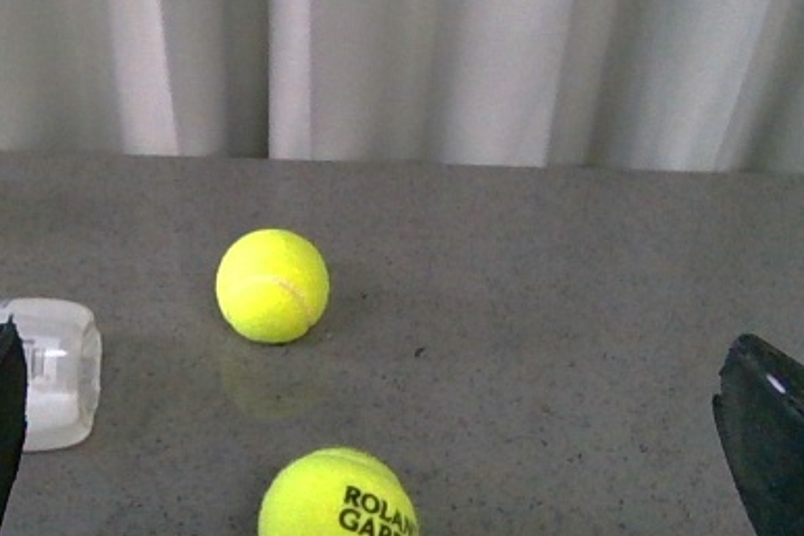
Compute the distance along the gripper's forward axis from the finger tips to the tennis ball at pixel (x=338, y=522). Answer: 138 millimetres in the pointing direction.
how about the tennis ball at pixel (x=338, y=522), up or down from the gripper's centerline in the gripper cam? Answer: Down, in its own frame.
